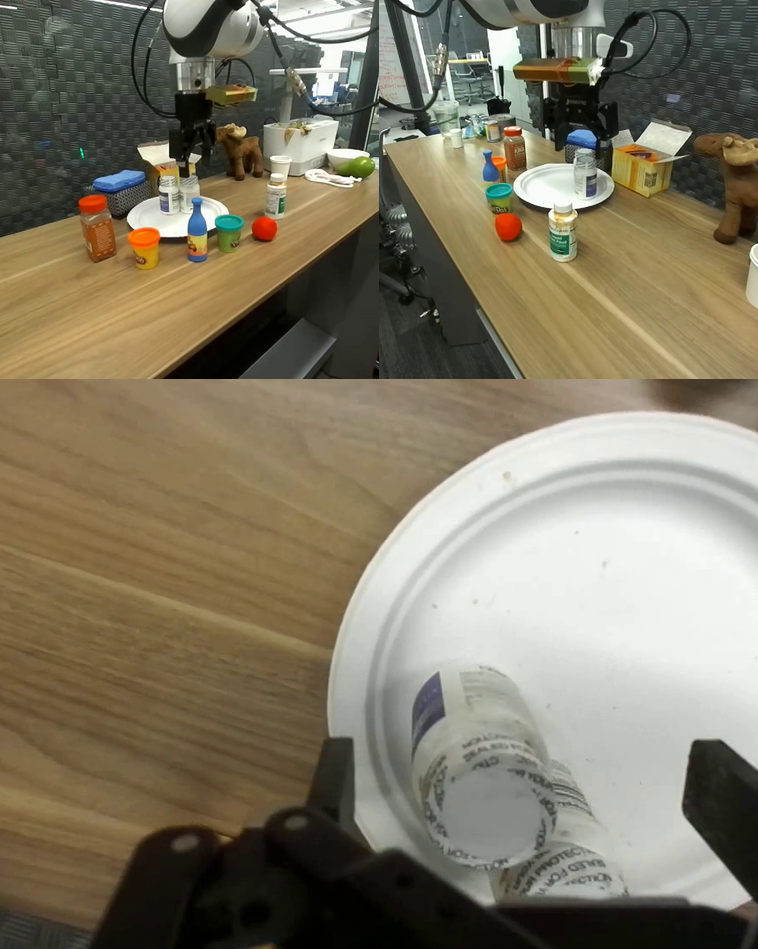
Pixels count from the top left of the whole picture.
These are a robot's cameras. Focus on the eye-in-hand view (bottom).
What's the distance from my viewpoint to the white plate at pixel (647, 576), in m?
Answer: Roughly 0.238 meters.
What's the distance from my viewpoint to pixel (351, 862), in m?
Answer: Roughly 0.098 meters.
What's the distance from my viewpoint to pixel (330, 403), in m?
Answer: Roughly 0.226 meters.
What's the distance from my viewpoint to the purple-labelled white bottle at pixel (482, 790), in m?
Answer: Roughly 0.179 meters.
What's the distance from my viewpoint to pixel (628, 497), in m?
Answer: Roughly 0.227 meters.
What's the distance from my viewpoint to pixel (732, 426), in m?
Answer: Roughly 0.204 meters.
